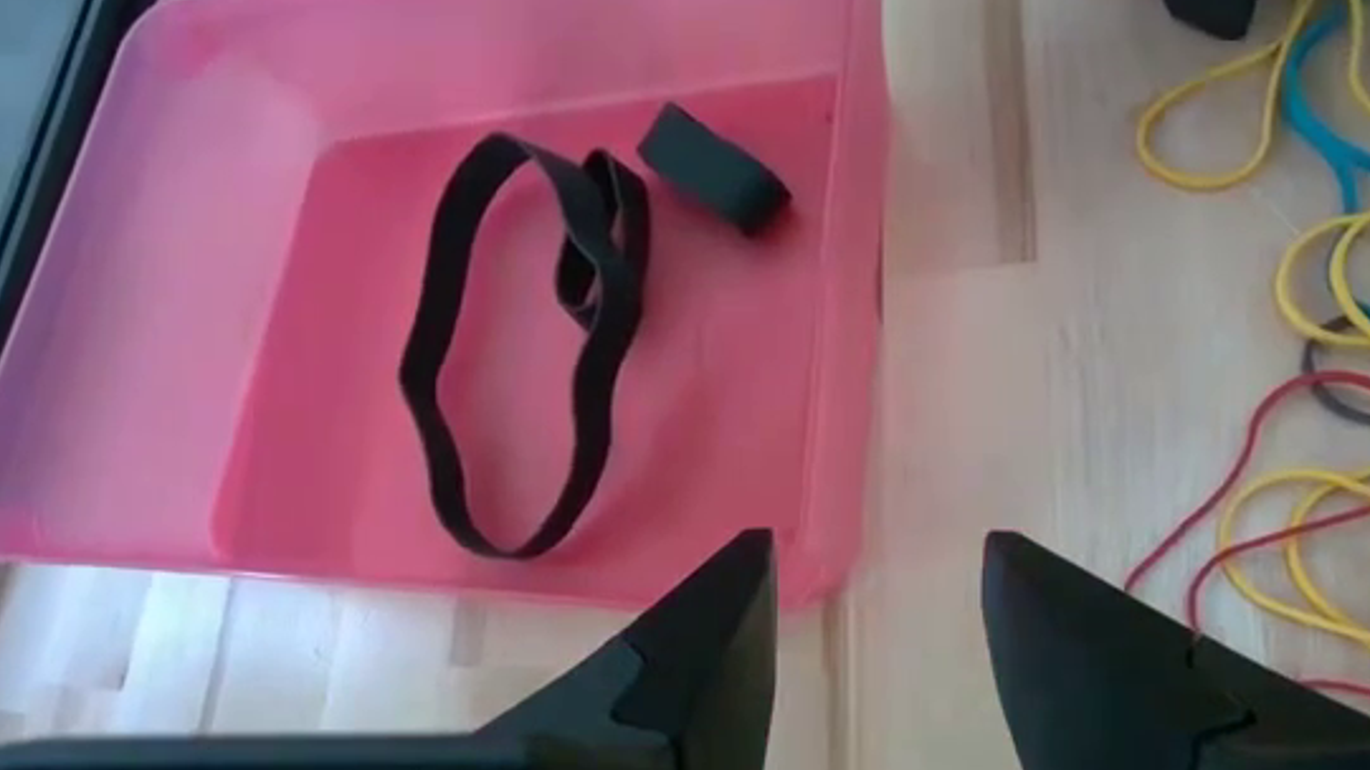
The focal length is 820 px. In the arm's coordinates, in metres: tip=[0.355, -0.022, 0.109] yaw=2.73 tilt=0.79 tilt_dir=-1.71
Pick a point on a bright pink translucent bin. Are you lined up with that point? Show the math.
Bright pink translucent bin: pixel (206, 439)
Where the gripper would land if it went straight down: (962, 658)
Gap right in the image ≈ -0.255 m
Gap up in the image ≈ 0.082 m
Image right, in the arm's axes = (cos(yaw), sin(yaw)) = (cos(2.73), sin(2.73)) = (-0.916, 0.400)
Image up, in the arm's axes = (-sin(yaw), cos(yaw)) = (-0.400, -0.916)
Move = gap right × image right + gap up × image up = -0.255 × (-0.916, 0.400) + 0.082 × (-0.400, -0.916) = (0.201, -0.177) m
New position = tip + move = (0.355, -0.022) + (0.201, -0.177) = (0.556, -0.199) m
Length of the move = √(0.201² + (-0.177)²) = 0.268 m
Lined up (within 0.02 m)? 0.268 ≥ 0.02, so no
